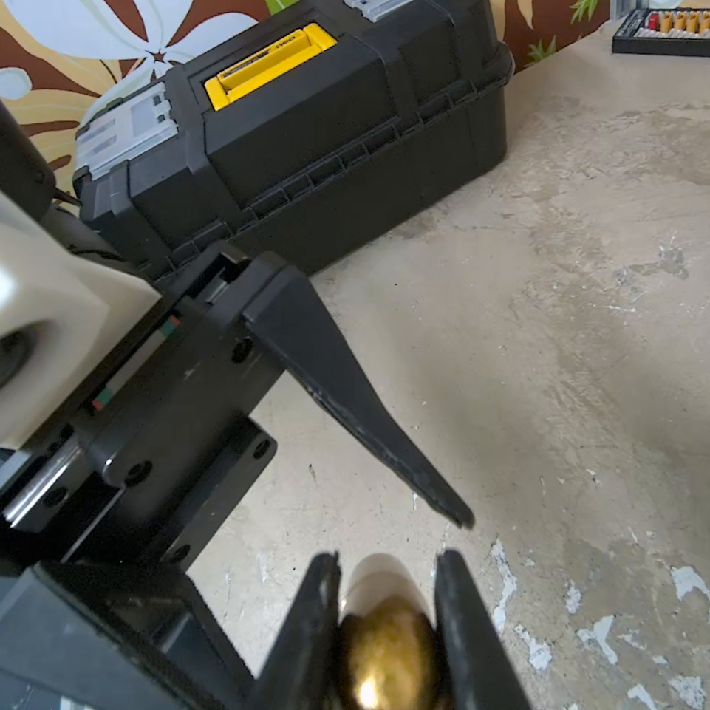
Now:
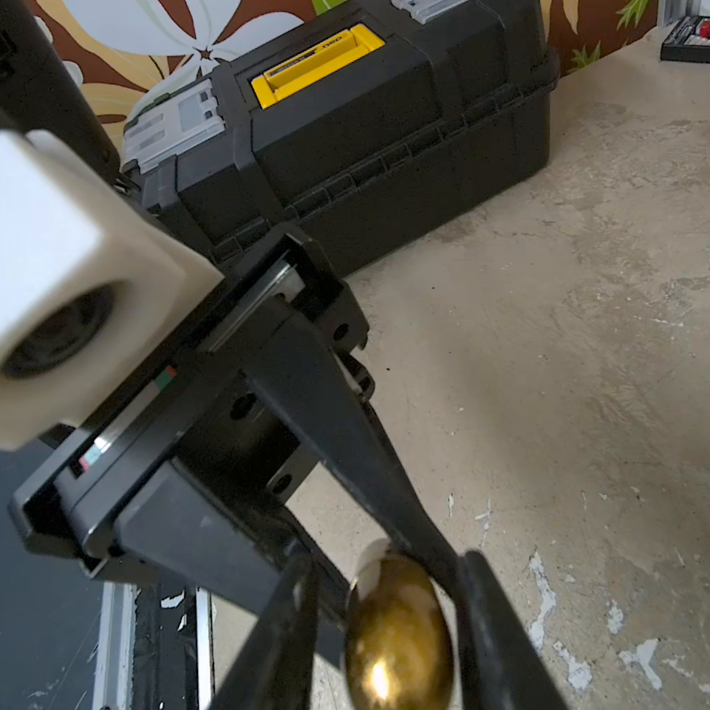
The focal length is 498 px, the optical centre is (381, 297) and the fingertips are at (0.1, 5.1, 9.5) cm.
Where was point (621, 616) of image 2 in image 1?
[579, 596]
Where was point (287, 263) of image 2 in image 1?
[223, 280]
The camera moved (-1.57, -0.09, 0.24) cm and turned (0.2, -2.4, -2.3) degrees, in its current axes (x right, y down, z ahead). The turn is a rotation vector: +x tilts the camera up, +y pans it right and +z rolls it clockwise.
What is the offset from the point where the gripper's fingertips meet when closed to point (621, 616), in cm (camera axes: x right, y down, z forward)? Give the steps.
Same point in image 1: (579, 596)
Lens distortion: small
Without the rotation = (579, 596) rotated by (-0.2, 2.4, 2.3) degrees = (591, 612)
Parallax in x = 591 − 621 = -30 px
Pixels from centre = 591 − 381 = 210 px
Depth = (focal length × move right − pixels from centre × move ahead) / parallax = (498 × (-1.57) − 210 × 0.24) / (-30) = (-781.86 − 50.4) / (-30) = -832.26 / (-30) = 27.7 cm
Right of the camera ≈ 13.4 cm
Down from the camera ≈ 16.6 cm
From the fingertips = (right, down, depth) − fingertips = (13.4, 16.6, 27.7) − (0.1, 5.1, 9.5) = (13.3, 11.5, 18.2) cm
Between the fingers? no
